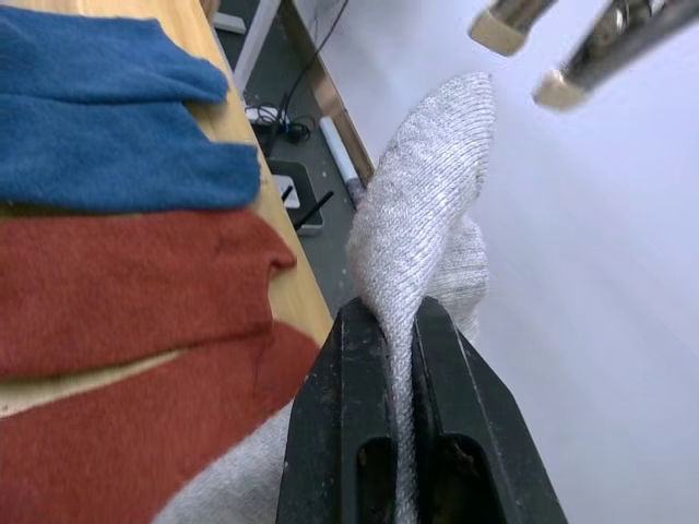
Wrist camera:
**Question:** How far is the grey sock @ (421, 224) from where the picture was taken? Give it in m. A rough figure will do.
**Answer:** 0.08

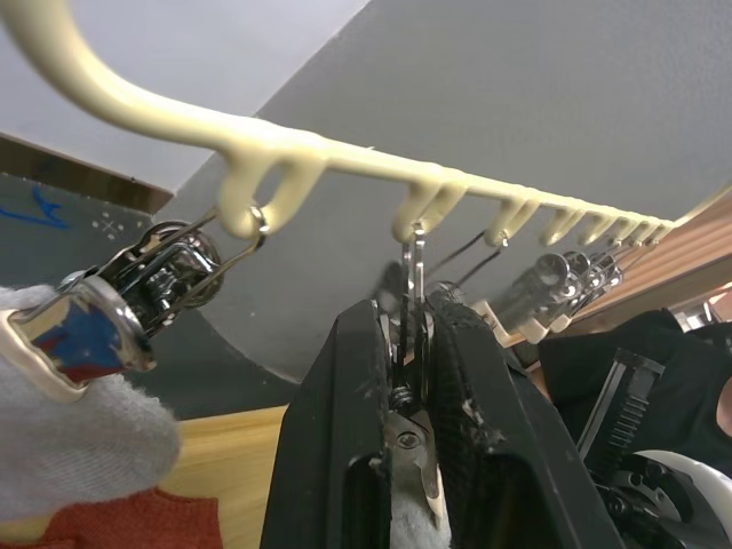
**Question:** How far is the silver clip @ (410, 439) from where the picture was taken? Give it in m. A rough figure will do.
**Answer:** 0.10

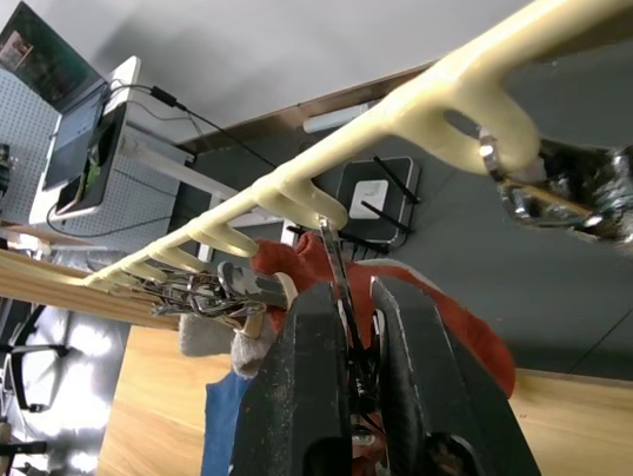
**Question:** How far is point (427, 73) from where the picture was taken? Give it in m. A rough figure will do.
**Answer:** 0.08

